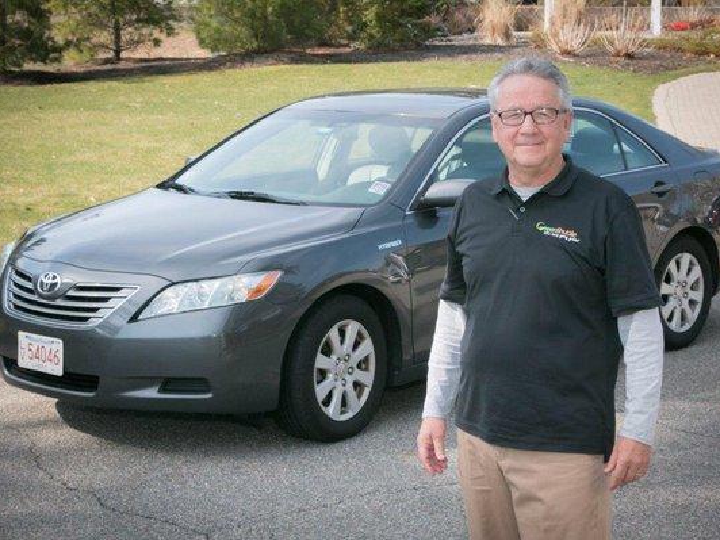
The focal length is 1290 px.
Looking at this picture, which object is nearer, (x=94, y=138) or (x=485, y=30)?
(x=94, y=138)

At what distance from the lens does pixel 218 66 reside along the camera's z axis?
84.9 feet

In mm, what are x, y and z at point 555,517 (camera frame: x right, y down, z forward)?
(459, 581, 3021)

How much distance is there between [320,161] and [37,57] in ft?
61.4

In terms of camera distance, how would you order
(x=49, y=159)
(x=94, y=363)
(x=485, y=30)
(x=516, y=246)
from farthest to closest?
(x=485, y=30), (x=49, y=159), (x=94, y=363), (x=516, y=246)

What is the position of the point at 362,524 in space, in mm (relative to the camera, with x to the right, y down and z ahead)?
(8, 968, 4898)

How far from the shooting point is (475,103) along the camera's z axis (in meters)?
6.91

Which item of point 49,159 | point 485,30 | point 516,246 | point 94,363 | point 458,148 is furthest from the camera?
point 485,30

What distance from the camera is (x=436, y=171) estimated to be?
255 inches

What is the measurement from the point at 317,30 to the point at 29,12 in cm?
614

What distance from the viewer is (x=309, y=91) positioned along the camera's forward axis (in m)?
21.5

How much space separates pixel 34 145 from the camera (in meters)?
16.4

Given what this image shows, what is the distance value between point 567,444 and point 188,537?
2.17 metres

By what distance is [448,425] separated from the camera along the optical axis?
6.13 m

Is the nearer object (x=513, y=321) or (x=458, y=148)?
(x=513, y=321)

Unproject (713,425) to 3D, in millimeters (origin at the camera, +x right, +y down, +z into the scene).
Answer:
(1696, 746, 6172)

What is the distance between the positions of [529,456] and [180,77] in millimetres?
21830

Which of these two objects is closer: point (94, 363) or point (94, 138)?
point (94, 363)

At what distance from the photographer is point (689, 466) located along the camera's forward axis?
5586 mm

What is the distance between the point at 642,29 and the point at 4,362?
94.8 feet

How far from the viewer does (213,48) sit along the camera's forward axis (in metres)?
27.1

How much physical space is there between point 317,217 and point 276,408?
986 millimetres

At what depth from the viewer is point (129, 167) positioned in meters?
14.9
